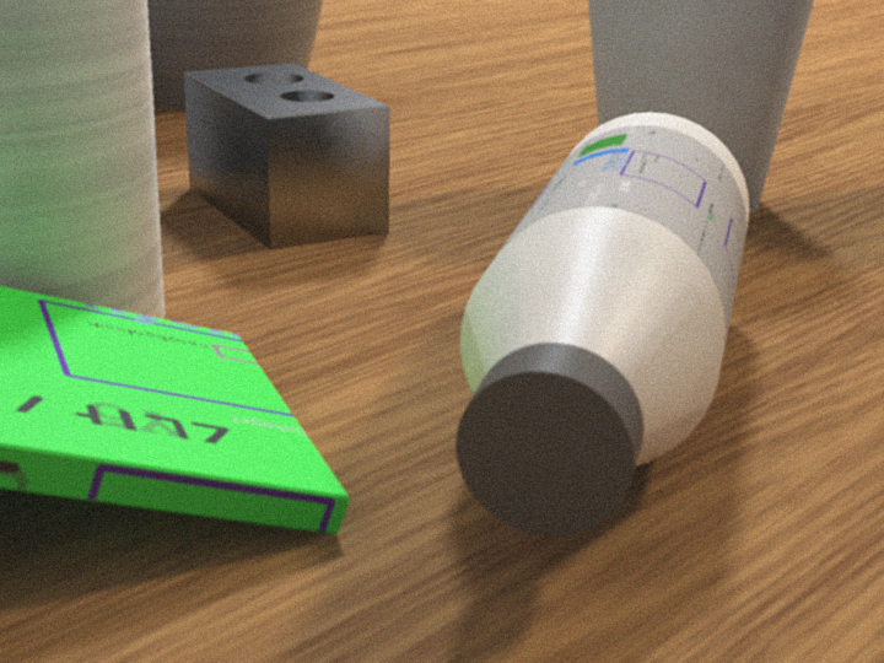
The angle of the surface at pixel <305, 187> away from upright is 0°.
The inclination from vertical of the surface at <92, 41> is 0°.
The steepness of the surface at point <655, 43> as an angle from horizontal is 82°.
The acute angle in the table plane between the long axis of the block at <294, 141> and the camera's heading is 29°.
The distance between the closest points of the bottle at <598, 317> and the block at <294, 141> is 2.6 inches.
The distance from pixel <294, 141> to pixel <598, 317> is 6.9 inches.
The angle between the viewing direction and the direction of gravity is 68°.
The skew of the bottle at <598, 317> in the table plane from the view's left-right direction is 75°.
